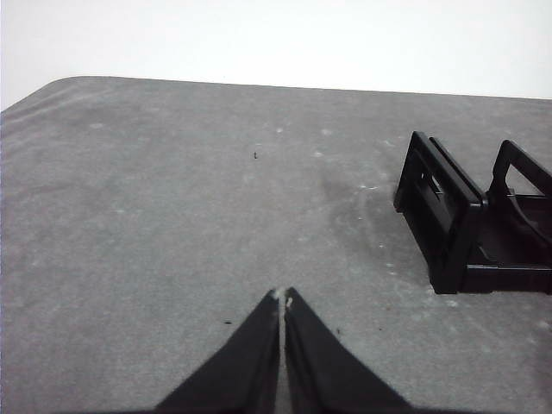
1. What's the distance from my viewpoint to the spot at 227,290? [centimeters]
28.0 cm
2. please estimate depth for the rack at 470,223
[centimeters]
25.5 cm
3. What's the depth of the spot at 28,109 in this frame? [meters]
0.542 m
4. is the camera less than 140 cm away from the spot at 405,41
yes
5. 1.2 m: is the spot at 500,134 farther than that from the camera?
no
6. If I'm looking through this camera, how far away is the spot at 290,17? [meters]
0.645 m
